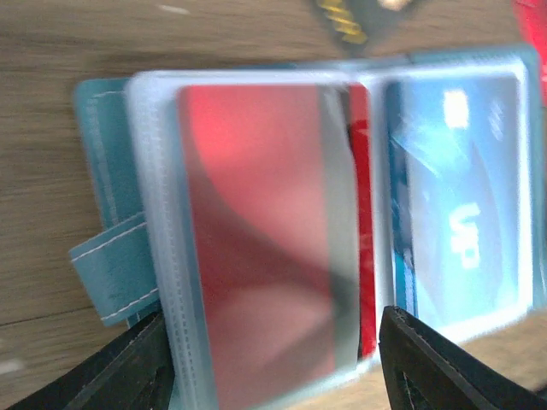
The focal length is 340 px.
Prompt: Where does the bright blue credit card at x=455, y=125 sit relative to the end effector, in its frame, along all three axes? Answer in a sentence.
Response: The fingertips need to go 5.7 centimetres to the right, 5.0 centimetres up and 3.7 centimetres forward.

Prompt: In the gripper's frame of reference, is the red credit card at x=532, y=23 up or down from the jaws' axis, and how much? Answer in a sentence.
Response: In the gripper's own frame, the vertical correction needed to align with the red credit card at x=532, y=23 is 8.2 centimetres up.

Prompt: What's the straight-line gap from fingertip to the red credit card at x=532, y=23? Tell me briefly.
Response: 14.7 centimetres away.

